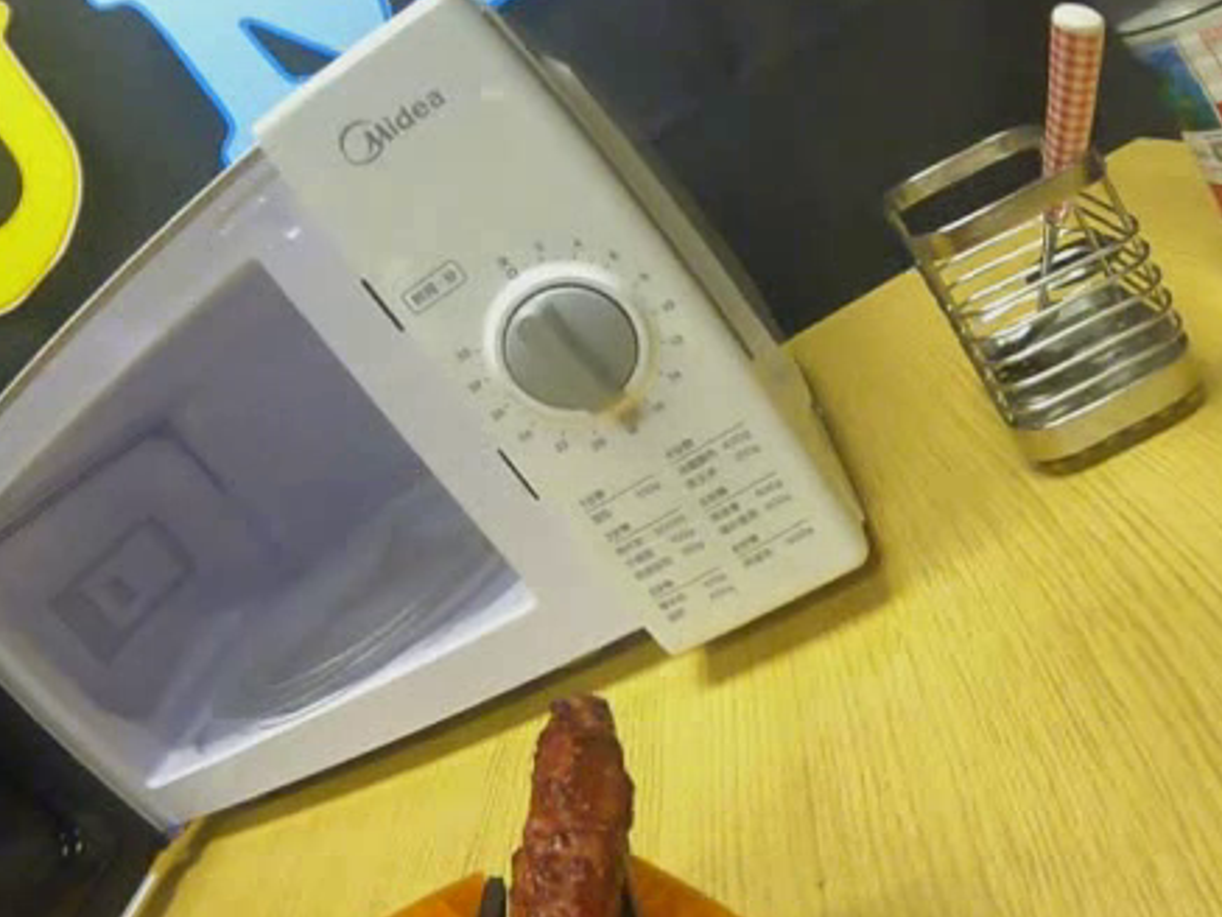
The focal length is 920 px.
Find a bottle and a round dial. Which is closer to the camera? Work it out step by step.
Bottle: at (1189, 18), depth: about 20.1 cm
Round dial: at (569, 331), depth: about 24.6 cm
Compare the depths: 20.1 < 24.6
Closer: bottle
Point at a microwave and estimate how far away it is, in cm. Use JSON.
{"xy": [171, 591], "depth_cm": 52.3}
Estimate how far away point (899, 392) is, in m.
0.391
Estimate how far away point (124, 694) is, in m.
0.431
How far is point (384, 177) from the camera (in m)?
0.234
